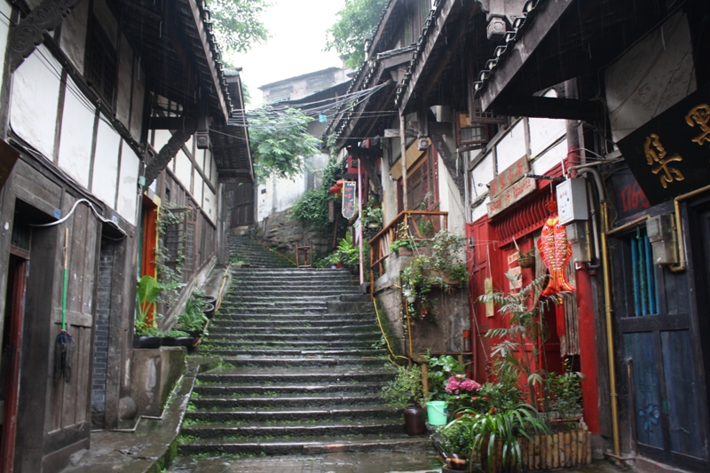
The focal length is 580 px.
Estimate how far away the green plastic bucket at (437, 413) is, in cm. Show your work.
Opposite edges: (436, 400), (436, 426)
Real size: about 39.2 cm
Apparent size = 426 - 400 = 26 px
Depth = focal length * real size / apparent size = 580 * 39.2 / 26 = 874.5 cm
